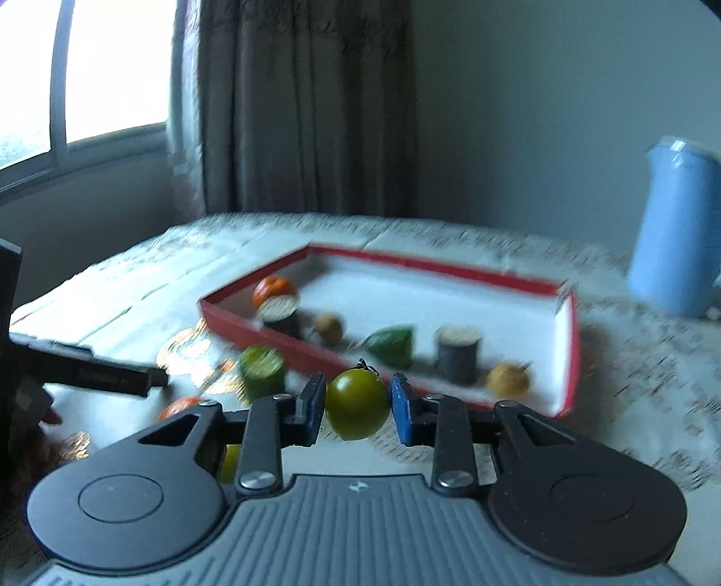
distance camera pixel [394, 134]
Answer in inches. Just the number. 46.7
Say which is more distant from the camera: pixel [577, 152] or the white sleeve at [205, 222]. white sleeve not found
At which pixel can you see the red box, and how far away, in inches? [451, 268], 13.6 inches
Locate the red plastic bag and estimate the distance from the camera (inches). red plastic bag not visible
